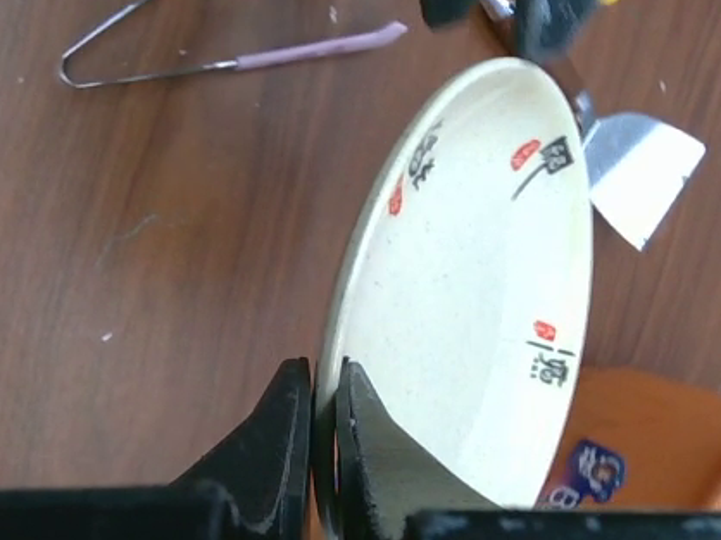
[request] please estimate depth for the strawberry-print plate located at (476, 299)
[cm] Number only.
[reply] 20.5
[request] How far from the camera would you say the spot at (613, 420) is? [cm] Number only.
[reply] 43.9
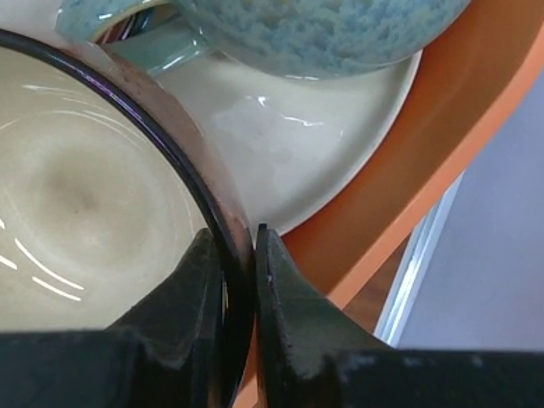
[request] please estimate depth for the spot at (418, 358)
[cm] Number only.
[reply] 3.5
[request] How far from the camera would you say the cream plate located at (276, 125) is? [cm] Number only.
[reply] 20.2
